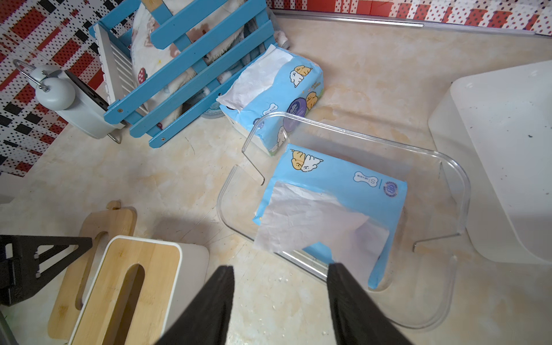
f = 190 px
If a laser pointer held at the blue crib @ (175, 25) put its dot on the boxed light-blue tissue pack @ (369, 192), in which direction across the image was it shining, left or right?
Right.

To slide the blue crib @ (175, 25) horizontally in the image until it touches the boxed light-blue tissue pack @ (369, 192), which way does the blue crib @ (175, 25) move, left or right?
Right.

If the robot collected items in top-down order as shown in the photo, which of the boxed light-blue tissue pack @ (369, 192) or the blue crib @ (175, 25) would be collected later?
The boxed light-blue tissue pack.

